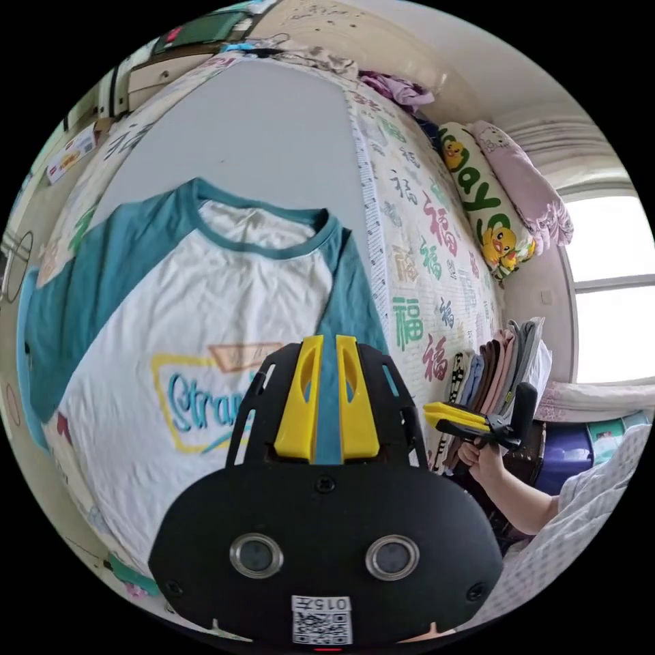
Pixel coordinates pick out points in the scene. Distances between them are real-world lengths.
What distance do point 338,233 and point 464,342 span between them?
471 mm

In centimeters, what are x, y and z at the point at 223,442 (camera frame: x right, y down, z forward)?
(-11.0, 11.2, 16.1)

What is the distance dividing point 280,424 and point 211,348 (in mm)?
142

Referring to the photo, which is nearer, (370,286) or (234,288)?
(234,288)

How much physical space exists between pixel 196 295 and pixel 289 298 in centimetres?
10.2

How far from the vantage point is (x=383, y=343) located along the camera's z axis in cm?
27.7

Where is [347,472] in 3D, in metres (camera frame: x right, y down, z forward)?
(0.005, 0.042, 0.049)

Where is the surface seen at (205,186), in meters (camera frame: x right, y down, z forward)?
(-0.152, -0.178, 0.159)

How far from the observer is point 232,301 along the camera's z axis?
18.2 centimetres

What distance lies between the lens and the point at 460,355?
429mm

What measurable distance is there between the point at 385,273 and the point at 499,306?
3.451 feet

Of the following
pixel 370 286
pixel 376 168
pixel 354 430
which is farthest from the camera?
pixel 376 168

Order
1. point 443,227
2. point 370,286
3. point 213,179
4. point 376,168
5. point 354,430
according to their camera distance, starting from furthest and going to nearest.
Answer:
point 443,227
point 376,168
point 370,286
point 213,179
point 354,430

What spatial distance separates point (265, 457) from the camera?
2.24 inches

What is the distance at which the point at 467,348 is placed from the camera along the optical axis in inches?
18.91

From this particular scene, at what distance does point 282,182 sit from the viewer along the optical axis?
219 mm

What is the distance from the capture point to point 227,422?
0.548 feet

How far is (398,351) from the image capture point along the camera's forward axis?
32.2 cm

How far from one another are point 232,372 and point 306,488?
162 mm

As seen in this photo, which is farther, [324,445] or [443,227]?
[443,227]

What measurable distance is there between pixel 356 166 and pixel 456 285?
411 millimetres

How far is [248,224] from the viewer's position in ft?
0.626

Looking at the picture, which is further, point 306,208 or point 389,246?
point 389,246
